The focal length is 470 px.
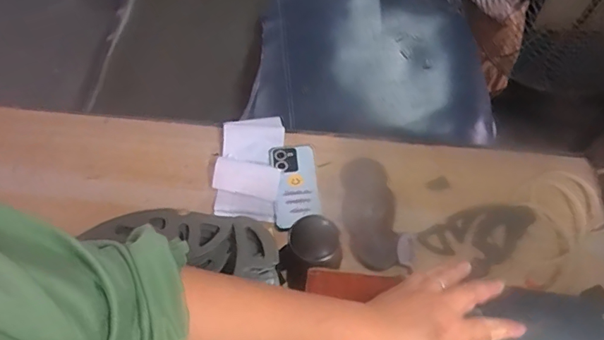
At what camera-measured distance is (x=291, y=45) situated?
133.5 cm

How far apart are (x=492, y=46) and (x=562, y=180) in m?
0.989

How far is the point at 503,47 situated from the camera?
65.81 inches

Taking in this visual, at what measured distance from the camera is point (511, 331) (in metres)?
0.420

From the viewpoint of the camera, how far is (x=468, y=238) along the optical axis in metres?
0.777

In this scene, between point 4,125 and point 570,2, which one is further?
point 570,2

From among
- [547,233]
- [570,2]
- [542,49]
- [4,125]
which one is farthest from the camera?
[542,49]

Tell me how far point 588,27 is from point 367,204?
45.94 inches

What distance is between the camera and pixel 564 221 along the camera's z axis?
0.779 m

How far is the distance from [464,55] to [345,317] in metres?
1.151

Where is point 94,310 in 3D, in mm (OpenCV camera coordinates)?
(-123, 83, 275)

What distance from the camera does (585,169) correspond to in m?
0.845

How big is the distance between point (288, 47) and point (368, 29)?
0.245 metres

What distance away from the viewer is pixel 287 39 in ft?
4.425

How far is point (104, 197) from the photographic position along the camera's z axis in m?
0.863

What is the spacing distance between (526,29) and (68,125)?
1.518 m

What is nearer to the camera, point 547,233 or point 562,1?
point 547,233

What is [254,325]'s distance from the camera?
0.360 metres

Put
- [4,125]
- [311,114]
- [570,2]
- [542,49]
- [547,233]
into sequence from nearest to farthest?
[547,233] → [4,125] → [311,114] → [570,2] → [542,49]

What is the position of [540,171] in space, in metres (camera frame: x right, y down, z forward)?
(0.415, 0.002, 0.810)

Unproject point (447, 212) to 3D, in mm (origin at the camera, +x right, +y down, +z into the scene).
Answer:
(246, 72, 789)

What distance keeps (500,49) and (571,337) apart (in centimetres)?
143.1
